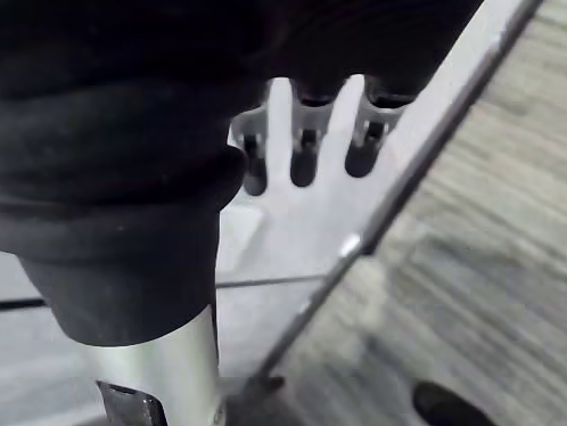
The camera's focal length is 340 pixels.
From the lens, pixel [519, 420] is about 48.0 centimetres away.
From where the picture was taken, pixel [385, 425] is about 58.9 centimetres away.
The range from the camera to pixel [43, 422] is 29.6 centimetres.
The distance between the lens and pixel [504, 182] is 53.1 centimetres.
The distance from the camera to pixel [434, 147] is 57.2 centimetres.
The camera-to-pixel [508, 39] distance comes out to 53.1 centimetres.
